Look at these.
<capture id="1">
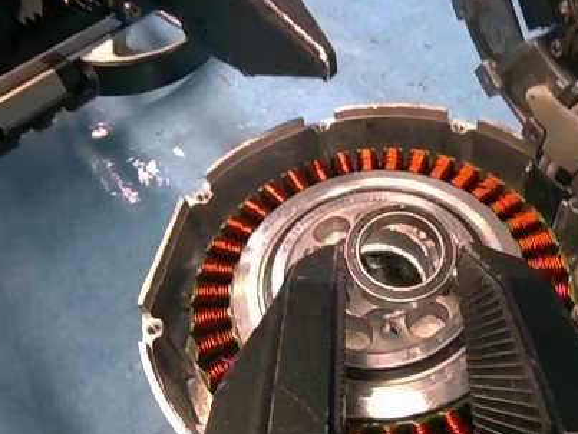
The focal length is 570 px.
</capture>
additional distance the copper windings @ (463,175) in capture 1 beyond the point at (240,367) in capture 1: 6.2 centimeters
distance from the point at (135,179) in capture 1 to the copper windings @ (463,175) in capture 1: 11.1 centimeters
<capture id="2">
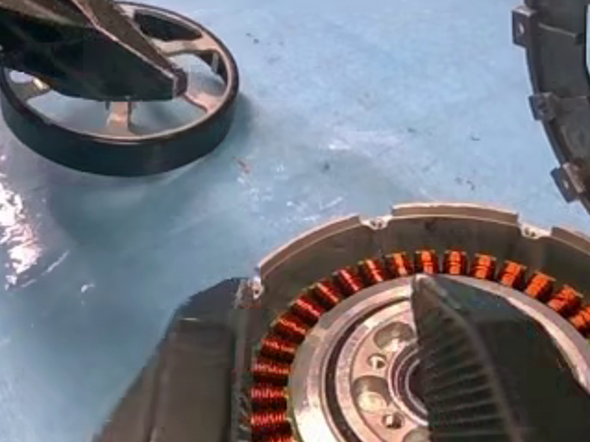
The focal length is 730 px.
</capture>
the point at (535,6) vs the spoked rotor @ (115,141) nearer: the point at (535,6)
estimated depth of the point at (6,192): 25.0 centimeters
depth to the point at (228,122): 26.2 centimeters
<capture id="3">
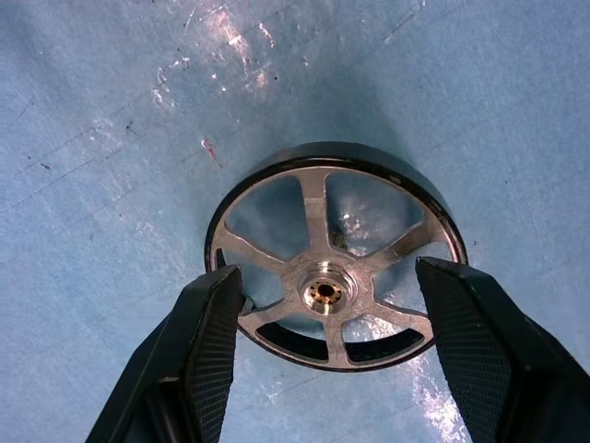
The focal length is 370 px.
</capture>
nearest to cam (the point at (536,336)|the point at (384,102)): the point at (536,336)
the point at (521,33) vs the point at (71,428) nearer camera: the point at (521,33)
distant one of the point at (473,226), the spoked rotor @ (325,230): the point at (473,226)
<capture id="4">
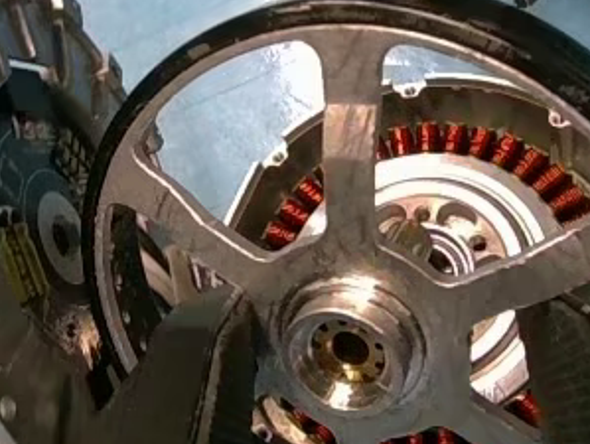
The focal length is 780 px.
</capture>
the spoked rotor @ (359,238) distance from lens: 9.6 centimeters
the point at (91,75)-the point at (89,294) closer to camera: the point at (89,294)
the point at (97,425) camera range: 8.0 centimeters
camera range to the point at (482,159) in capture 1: 13.8 centimeters
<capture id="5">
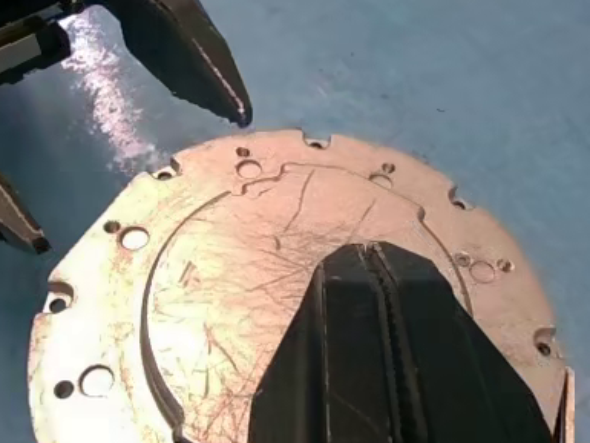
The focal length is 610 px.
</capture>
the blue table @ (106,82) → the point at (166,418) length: 20.3 centimeters
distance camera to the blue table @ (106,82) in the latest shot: 26.1 centimeters
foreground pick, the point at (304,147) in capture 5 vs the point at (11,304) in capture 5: the point at (304,147) in capture 5
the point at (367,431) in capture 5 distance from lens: 6.3 centimeters
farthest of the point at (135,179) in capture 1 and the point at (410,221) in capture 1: the point at (135,179) in capture 1
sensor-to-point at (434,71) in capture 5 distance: 25.4 centimeters
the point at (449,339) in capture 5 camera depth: 7.0 centimeters
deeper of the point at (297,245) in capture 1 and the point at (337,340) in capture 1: the point at (297,245) in capture 1
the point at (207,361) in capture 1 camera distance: 11.6 centimeters
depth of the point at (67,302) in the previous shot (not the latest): 11.8 centimeters
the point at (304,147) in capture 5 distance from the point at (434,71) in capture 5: 14.9 centimeters
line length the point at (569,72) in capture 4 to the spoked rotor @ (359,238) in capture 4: 3.1 centimeters
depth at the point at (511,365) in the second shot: 7.6 centimeters
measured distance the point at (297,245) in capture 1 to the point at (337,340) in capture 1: 5.4 centimeters
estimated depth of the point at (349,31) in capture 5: 27.7 centimeters
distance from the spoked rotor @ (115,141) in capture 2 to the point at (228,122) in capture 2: 4.4 centimeters
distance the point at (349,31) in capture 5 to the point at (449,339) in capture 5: 23.1 centimeters
